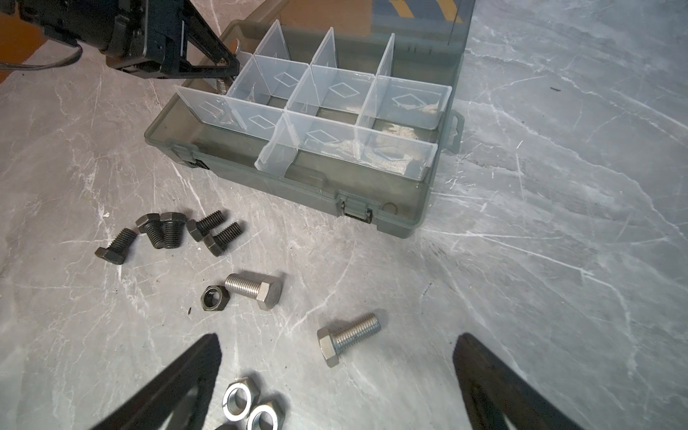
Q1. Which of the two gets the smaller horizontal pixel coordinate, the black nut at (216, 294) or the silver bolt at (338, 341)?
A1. the black nut

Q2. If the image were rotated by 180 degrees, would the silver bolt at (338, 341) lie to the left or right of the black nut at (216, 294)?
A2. left

